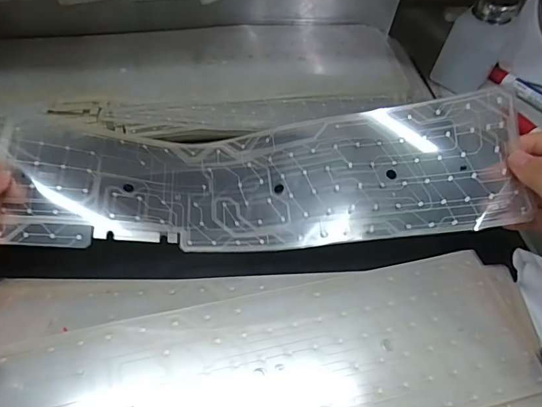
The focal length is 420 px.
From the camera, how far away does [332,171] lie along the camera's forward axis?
0.351 m

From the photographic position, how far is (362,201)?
0.343m

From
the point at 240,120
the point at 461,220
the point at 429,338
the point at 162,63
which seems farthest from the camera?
the point at 162,63

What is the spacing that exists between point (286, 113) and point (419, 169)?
0.130 metres

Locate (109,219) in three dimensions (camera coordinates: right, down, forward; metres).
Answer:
(-0.122, 0.012, 0.316)

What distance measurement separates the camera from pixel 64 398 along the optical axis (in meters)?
0.261

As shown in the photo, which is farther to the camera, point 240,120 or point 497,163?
point 240,120

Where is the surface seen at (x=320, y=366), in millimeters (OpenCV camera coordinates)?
(34, 111, 285)

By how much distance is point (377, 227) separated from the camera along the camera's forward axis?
1.118 ft

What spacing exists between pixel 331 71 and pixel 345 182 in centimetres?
14.7

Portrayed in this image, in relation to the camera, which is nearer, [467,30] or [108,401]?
[108,401]

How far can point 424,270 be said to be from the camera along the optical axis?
0.340 m

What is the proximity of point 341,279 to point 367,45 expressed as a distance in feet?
0.903

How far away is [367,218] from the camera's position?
34.1 cm

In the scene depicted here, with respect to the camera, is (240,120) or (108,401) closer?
(108,401)

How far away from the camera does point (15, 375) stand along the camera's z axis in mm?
267

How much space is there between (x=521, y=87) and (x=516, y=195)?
0.745ft

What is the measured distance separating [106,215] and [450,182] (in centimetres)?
27.4

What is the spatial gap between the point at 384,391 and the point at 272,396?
74 mm

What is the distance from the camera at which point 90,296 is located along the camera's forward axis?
31.3cm

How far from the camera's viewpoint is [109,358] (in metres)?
0.278

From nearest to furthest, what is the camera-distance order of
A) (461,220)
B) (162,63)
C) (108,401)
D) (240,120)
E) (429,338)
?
(108,401), (429,338), (461,220), (240,120), (162,63)

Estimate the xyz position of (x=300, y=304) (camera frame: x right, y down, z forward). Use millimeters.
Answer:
(22, 75, 313)
